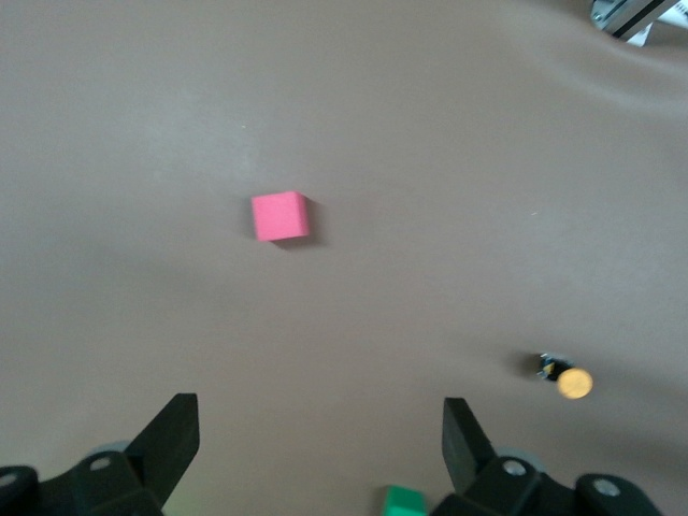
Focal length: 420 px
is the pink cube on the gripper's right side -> no
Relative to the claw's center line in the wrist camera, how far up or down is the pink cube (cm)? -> up 8.7
